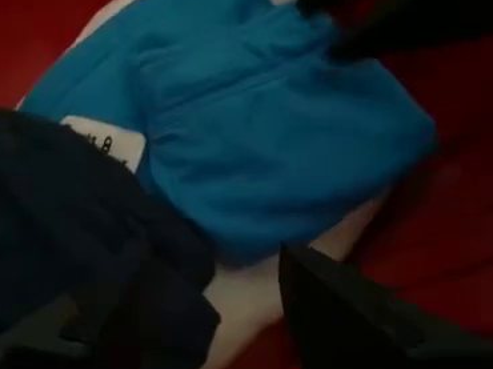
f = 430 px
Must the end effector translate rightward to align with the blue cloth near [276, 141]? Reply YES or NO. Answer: YES.
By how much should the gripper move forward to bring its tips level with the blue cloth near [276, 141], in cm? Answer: Roughly 12.3 centimetres.
